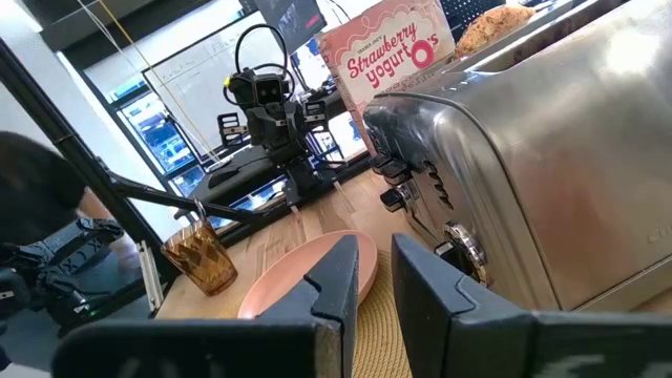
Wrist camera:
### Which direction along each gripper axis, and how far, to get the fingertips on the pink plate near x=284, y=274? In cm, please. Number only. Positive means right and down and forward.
[-9.3, 22.0, 30.6]

